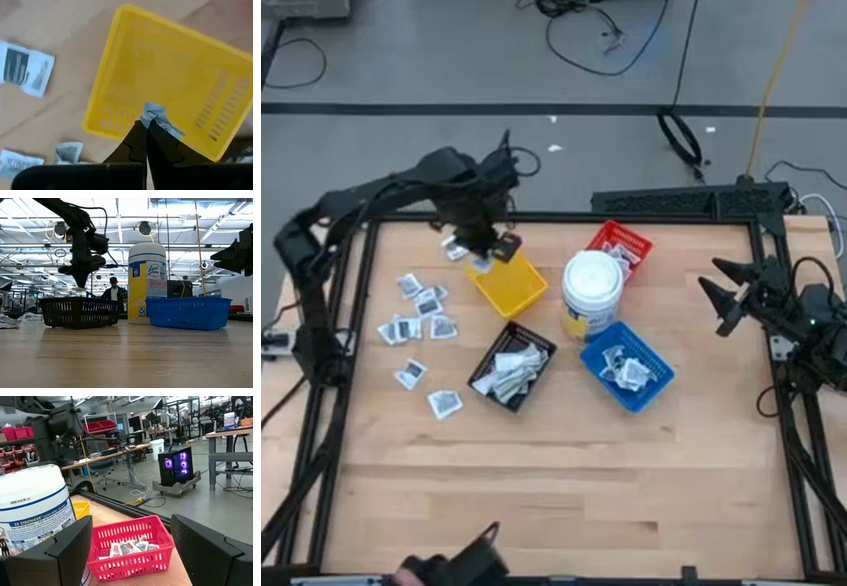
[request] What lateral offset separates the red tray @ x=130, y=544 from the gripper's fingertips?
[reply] Just about 0.023 meters to the right.
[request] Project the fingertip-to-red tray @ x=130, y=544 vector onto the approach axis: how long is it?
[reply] Still 0.183 meters.
